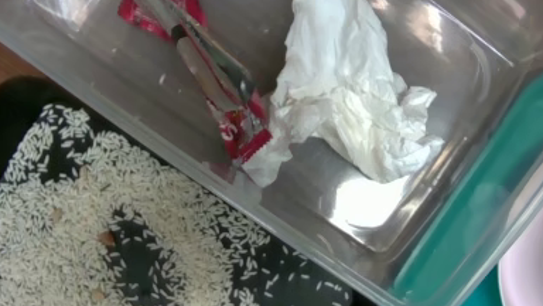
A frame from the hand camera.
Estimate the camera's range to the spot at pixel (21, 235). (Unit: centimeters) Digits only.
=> 31.6
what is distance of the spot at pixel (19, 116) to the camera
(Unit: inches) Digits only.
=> 12.2
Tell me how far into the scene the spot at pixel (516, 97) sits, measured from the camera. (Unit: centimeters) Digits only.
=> 29.9
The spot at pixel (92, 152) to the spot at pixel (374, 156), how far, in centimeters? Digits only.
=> 18.6
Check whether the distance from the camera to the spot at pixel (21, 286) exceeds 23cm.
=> yep
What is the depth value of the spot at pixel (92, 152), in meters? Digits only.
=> 0.315
